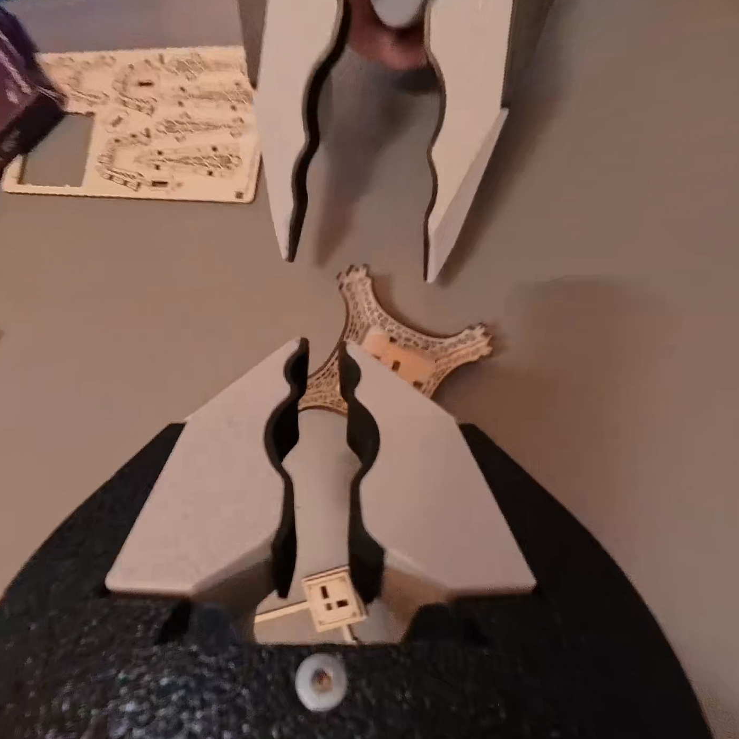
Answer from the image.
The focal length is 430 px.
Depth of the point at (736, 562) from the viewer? approximately 0.190 metres
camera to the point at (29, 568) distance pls approximately 0.059 metres
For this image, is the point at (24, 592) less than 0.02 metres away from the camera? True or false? false
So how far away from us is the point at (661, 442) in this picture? approximately 0.199 metres
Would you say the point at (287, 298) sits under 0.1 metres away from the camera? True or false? false
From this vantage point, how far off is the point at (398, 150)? approximately 0.228 metres
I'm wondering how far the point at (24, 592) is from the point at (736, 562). approximately 0.245 metres
